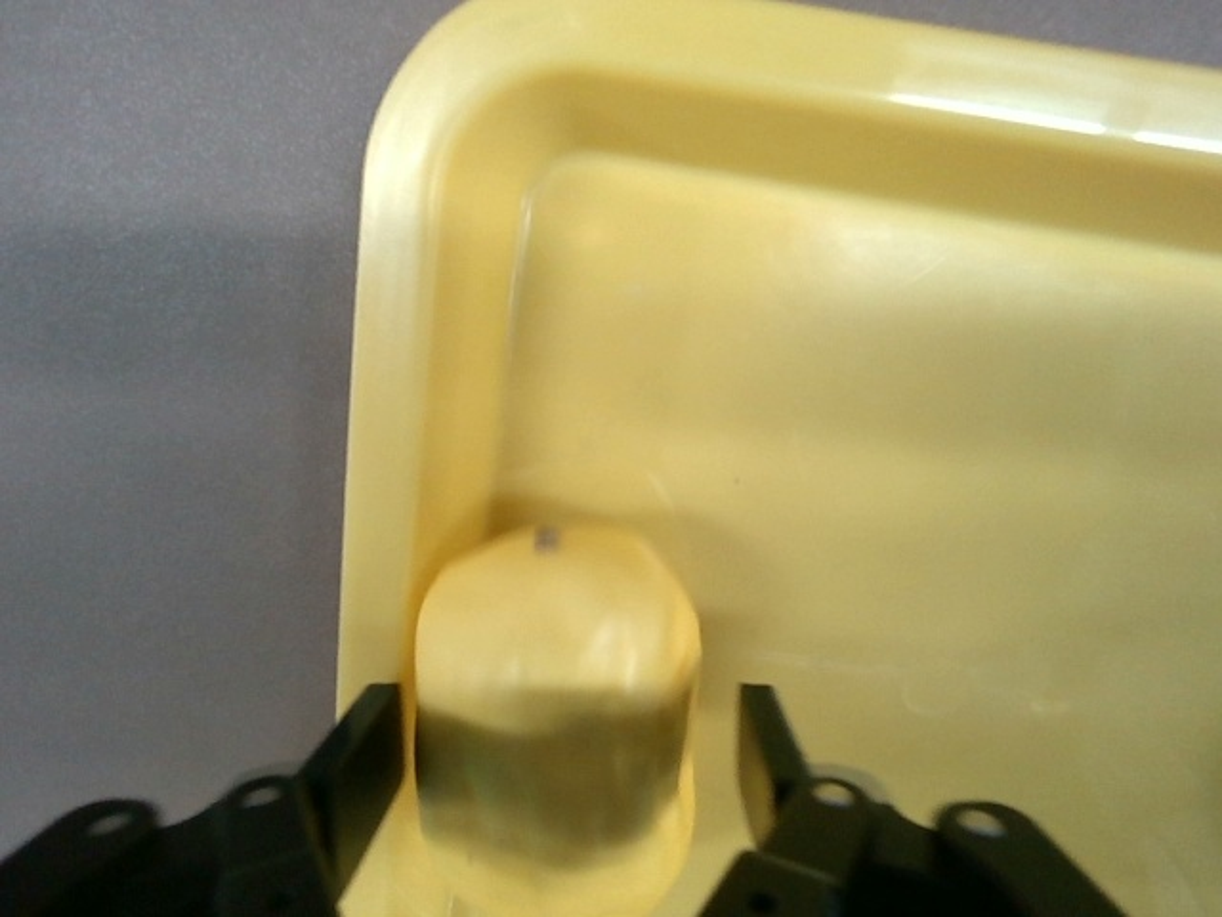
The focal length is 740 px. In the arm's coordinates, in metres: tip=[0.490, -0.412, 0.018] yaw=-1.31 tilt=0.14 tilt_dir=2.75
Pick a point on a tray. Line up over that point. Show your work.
Tray: at (833, 300)
Where the gripper would land: (570, 746)
Error right in the image ≈ 0.058 m
Error up in the image ≈ 0.096 m
Image right, in the arm's axes = (cos(yaw), sin(yaw)) = (cos(-1.31), sin(-1.31)) = (0.258, -0.966)
Image up, in the arm's axes = (-sin(yaw), cos(yaw)) = (0.966, 0.258)
Move = error right × image right + error up × image up = 0.058 × (0.258, -0.966) + 0.096 × (0.966, 0.258) = (0.108, -0.031) m
New position = tip + move = (0.490, -0.412) + (0.108, -0.031) = (0.598, -0.443) m
Length of the move = √(0.108² + (-0.031)²) = 0.112 m
Already lined up (within 0.02 m)? 0.112 ≥ 0.02, so no
